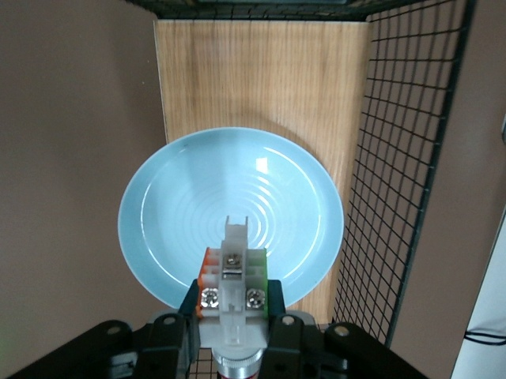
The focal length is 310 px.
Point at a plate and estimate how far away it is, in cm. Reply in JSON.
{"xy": [198, 214], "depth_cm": 26.4}
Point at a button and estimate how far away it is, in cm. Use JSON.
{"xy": [235, 272], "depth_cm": 12.3}
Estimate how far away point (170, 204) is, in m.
0.26
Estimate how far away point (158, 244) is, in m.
0.27
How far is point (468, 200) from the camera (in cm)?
46.9
